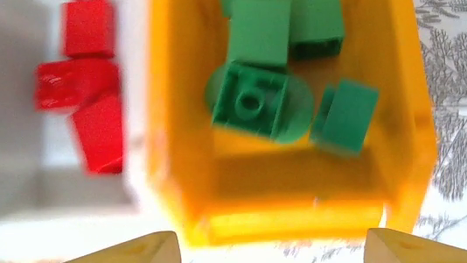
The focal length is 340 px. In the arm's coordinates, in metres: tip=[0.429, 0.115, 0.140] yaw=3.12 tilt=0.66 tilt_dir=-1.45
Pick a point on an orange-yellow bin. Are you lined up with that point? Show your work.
Orange-yellow bin: at (288, 225)
Where the gripper would land, going straight down: (288, 220)
Offset right in the picture ~ 0.000 m
Offset up in the picture ~ -0.002 m
Picture right, in the arm's axes = (cos(yaw), sin(yaw)) = (cos(3.12), sin(3.12)) = (-1.000, 0.022)
Picture up, in the arm's axes = (-sin(yaw), cos(yaw)) = (-0.022, -1.000)
Move = offset right * picture right + offset up * picture up = 0.000 * (-1.000, 0.022) + (-0.002) * (-0.022, -1.000) = (0.000, 0.002) m
Goal = tip + move = (0.429, 0.115) + (0.000, 0.002) = (0.429, 0.117) m
Distance to move = sqrt(0.000**2 + 0.002**2) = 0.002 m
Lined up (within 0.02 m)? 0.002 < 0.02, so yes
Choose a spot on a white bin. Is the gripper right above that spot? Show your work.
White bin: at (21, 159)
Where the gripper would land, going straight down: (288, 220)
Offset right in the picture ~ -0.169 m
Offset up in the picture ~ 0.035 m
Picture right, in the arm's axes = (cos(yaw), sin(yaw)) = (cos(3.12), sin(3.12)) = (-1.000, 0.022)
Picture up, in the arm's axes = (-sin(yaw), cos(yaw)) = (-0.022, -1.000)
Move = offset right * picture right + offset up * picture up = -0.169 * (-1.000, 0.022) + 0.035 * (-0.022, -1.000) = (0.168, -0.039) m
Goal = tip + move = (0.429, 0.115) + (0.168, -0.039) = (0.597, 0.076) m
Distance to move = sqrt(0.168**2 + (-0.039)**2) = 0.172 m
Lined up (within 0.02 m)? 0.172 >= 0.02, so no
